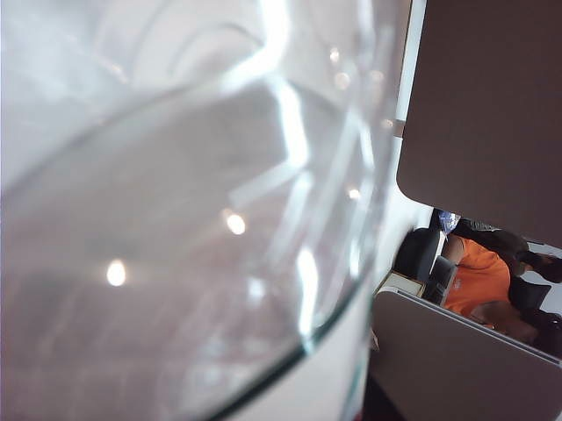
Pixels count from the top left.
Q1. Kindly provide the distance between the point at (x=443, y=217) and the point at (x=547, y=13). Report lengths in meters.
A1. about 0.705 meters

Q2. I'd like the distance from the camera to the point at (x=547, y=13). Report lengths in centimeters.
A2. about 38.6 centimeters

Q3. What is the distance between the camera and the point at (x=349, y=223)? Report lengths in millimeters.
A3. about 544 millimeters

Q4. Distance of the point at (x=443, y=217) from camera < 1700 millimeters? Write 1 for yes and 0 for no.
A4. 1

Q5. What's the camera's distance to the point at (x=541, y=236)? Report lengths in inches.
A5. about 19.6 inches

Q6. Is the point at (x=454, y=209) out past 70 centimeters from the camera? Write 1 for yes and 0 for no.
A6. 0

